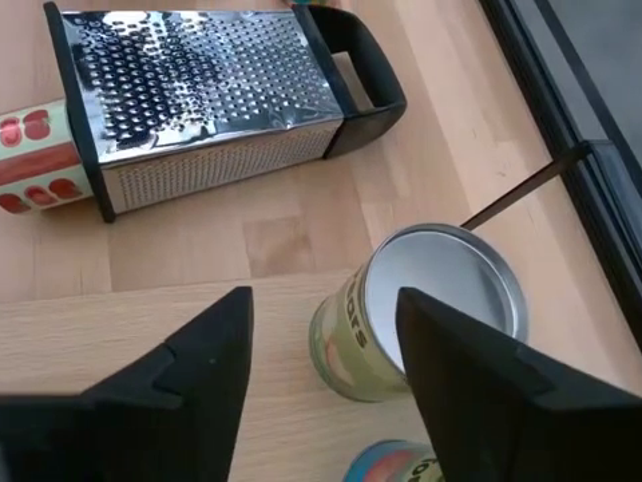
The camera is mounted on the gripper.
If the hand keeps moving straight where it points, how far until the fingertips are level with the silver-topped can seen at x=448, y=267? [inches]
2.5 inches in the pointing direction.

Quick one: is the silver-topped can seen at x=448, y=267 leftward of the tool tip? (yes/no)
No.

